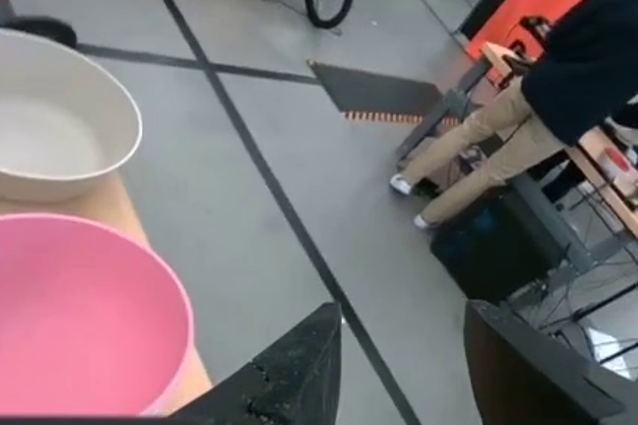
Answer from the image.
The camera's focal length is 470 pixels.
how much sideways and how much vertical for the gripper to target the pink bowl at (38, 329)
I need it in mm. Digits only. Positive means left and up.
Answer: (234, -118)
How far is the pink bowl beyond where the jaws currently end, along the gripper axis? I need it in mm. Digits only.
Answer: 188
